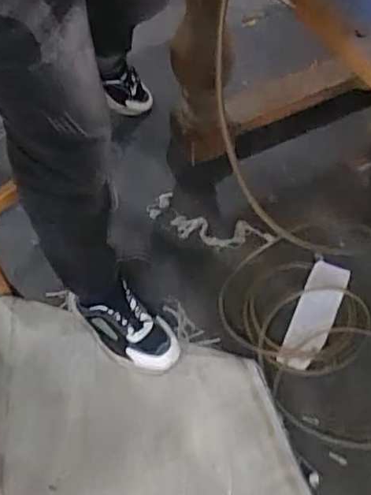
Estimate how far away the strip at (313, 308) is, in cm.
117.1
